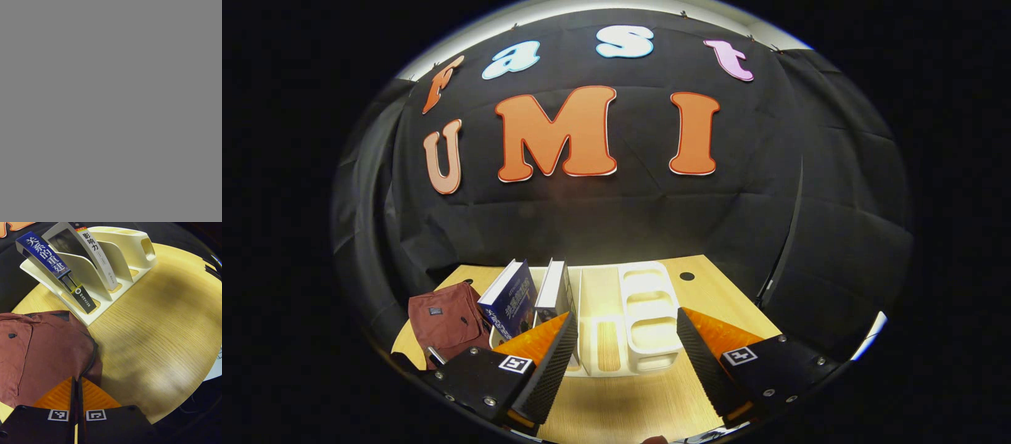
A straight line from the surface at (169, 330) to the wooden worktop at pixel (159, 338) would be 3.1 centimeters long.
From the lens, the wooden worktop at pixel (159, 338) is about 20.4 centimeters away.
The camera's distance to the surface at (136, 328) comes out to 22.5 centimeters.
